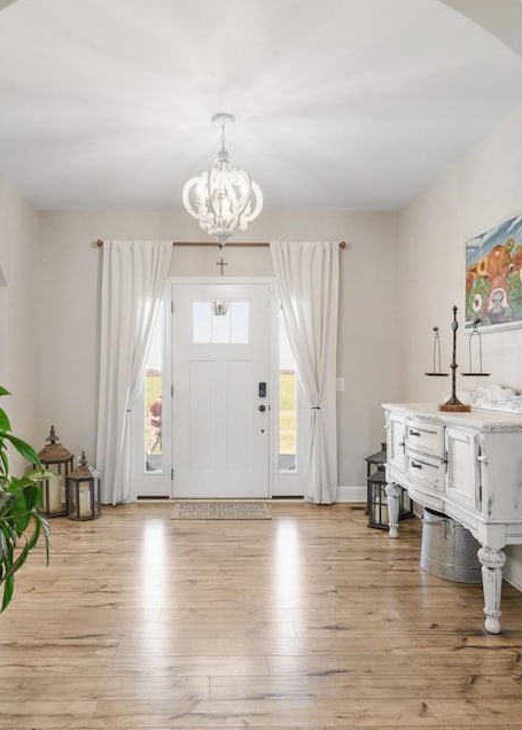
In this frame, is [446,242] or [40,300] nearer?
[446,242]

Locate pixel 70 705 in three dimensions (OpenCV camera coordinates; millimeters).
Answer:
(-680, 1217, 2028)

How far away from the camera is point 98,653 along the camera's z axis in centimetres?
242

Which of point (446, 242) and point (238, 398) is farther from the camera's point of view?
point (238, 398)

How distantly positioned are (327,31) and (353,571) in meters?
2.80

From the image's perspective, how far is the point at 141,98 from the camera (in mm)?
3242

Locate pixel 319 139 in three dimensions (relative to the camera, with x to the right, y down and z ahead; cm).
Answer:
(36, -142, 390)

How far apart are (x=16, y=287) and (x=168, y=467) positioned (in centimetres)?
203

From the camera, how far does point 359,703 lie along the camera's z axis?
2097 millimetres

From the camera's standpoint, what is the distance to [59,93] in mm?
3160

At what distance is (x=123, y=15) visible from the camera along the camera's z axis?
2502 mm

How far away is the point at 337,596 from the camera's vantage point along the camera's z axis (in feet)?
10.2

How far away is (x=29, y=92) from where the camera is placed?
3145 mm

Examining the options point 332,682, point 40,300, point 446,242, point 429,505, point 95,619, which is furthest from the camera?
point 40,300

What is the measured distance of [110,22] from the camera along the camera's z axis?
2.55 m

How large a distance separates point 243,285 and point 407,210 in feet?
5.09

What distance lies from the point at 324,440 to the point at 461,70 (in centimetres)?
313

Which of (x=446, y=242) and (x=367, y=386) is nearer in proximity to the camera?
(x=446, y=242)

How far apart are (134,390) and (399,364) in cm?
240

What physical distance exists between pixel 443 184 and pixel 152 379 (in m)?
2.88

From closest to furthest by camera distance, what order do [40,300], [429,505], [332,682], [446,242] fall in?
1. [332,682]
2. [429,505]
3. [446,242]
4. [40,300]

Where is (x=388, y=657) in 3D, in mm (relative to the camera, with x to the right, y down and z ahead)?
(529, 1218, 2451)

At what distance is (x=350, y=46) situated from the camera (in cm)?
279
